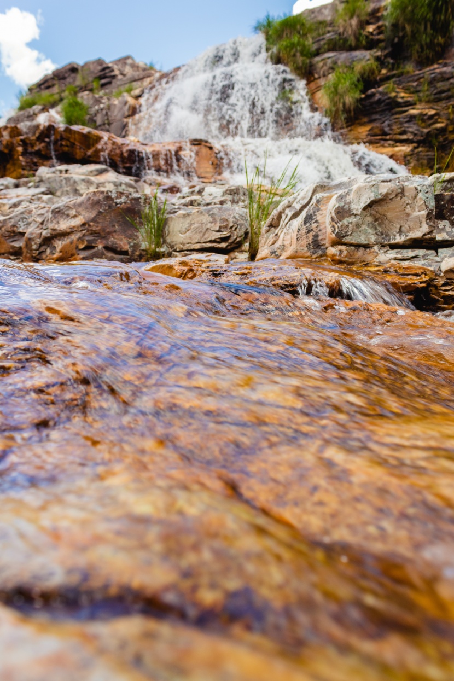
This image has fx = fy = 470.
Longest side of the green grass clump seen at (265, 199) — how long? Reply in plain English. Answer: The overall length of the green grass clump seen at (265, 199) works out to 0.71 m.
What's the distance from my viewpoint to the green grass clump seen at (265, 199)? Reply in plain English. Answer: Seen from the camera, the green grass clump seen at (265, 199) lies at a depth of 3.31 m.
